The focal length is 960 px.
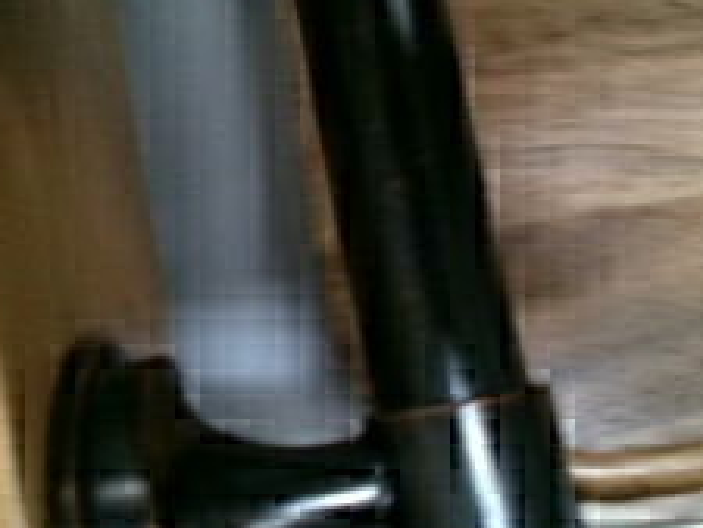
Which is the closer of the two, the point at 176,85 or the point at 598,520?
the point at 598,520

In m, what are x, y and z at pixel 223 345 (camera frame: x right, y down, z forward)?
(-0.028, 0.018, 0.212)

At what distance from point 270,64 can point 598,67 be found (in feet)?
0.237

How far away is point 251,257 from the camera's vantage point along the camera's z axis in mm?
213

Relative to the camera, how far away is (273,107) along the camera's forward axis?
0.711ft

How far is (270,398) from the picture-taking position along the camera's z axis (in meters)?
0.211

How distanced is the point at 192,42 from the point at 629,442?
0.421ft

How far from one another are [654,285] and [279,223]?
80 millimetres

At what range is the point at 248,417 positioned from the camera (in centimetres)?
21.1

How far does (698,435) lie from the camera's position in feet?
0.638

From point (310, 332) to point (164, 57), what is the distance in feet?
0.234

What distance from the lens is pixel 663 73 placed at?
0.202 m

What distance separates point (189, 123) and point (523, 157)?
75 millimetres

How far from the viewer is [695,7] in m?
0.203

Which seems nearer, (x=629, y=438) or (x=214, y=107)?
(x=629, y=438)

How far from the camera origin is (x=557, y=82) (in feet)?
0.664

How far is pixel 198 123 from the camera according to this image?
0.711 feet

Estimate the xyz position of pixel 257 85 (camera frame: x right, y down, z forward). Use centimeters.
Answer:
(-2.1, -4.1, 21.8)

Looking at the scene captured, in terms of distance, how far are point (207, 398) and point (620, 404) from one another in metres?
0.086

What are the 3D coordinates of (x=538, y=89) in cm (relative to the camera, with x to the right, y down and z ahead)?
(3.9, -3.7, 20.2)
